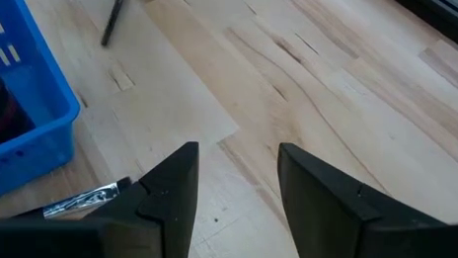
What's the lateral misalignment of the handle at (119, 5) relative to the jaws, in mm?

90 left

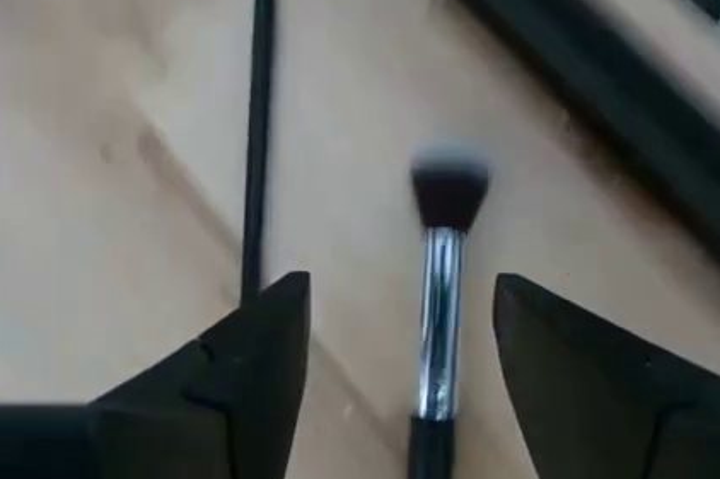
What's the lateral misalignment of the brush at (441, 292) relative to the jaws, in mm?

15 right

